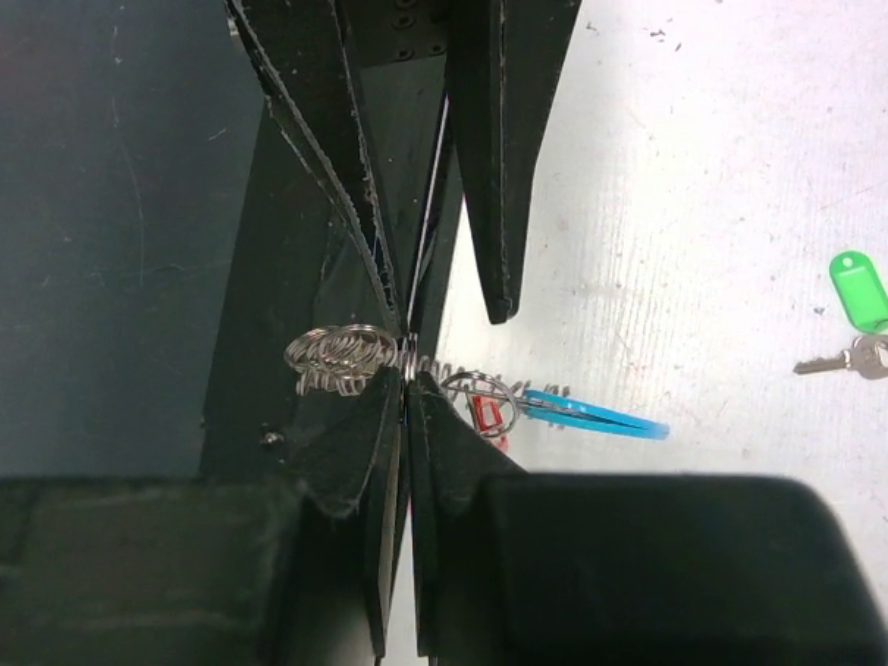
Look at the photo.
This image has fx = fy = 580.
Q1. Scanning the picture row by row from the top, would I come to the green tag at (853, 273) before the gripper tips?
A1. Yes.

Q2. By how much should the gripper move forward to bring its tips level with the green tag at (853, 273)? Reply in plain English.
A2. Counting only the direction the gripper points, the green tag at (853, 273) is ahead of the jaw tips by 15.0 centimetres.

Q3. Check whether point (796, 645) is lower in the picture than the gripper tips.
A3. Yes.

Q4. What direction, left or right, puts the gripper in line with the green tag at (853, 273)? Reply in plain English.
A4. The lateral correction needed for the green tag at (853, 273) is to the right.

